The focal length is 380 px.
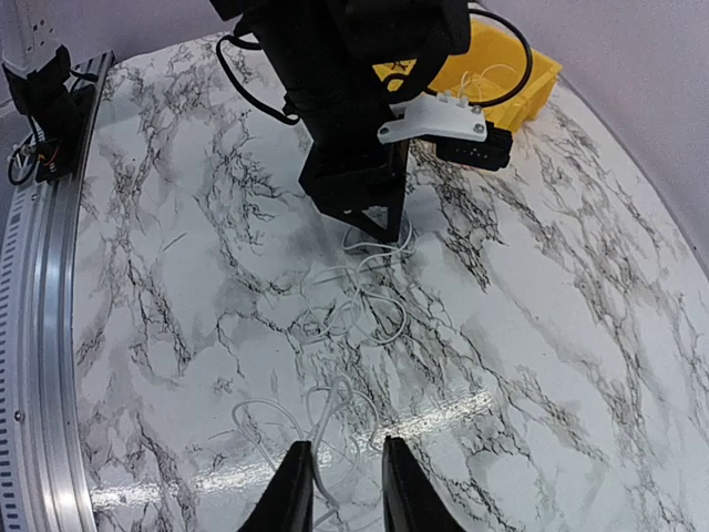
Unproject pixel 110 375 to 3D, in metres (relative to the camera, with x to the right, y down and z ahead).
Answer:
(-0.206, 0.098, 0.282)

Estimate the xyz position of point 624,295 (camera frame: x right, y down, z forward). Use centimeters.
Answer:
(28.8, 3.4, 32.2)

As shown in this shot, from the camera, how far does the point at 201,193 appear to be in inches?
14.72

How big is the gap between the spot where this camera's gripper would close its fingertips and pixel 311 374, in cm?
20.1

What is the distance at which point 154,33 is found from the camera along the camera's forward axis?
0.556 metres

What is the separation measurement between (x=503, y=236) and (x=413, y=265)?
9.9 centimetres

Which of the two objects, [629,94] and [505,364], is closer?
[505,364]

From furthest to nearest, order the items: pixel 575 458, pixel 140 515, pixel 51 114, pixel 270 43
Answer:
1. pixel 51 114
2. pixel 575 458
3. pixel 140 515
4. pixel 270 43

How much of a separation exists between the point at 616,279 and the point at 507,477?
231mm

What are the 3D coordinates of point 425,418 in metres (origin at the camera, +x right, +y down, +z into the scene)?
(0.062, 0.119, 0.273)

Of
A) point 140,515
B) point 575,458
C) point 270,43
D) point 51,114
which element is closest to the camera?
point 270,43

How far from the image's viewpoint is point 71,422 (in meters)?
0.258

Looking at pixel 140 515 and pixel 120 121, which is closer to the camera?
pixel 140 515

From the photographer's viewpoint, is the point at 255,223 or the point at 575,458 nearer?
the point at 575,458

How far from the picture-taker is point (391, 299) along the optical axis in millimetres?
320

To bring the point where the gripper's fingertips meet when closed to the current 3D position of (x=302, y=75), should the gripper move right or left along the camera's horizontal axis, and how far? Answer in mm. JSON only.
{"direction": "left", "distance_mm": 27}

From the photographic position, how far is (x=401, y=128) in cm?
23.8

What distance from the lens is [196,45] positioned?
20.65 inches

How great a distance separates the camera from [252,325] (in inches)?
12.12

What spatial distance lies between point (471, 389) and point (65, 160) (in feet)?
1.750

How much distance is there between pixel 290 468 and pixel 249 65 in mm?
540

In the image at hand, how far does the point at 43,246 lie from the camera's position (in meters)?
0.344

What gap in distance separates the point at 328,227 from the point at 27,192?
0.420 metres

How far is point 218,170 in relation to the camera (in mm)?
389

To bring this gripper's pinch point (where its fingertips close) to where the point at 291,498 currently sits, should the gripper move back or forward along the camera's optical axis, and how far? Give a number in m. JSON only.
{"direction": "back", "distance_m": 0.028}

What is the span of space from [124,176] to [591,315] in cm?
52.1

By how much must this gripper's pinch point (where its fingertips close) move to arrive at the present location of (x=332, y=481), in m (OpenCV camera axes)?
(-0.010, 0.109, 0.157)
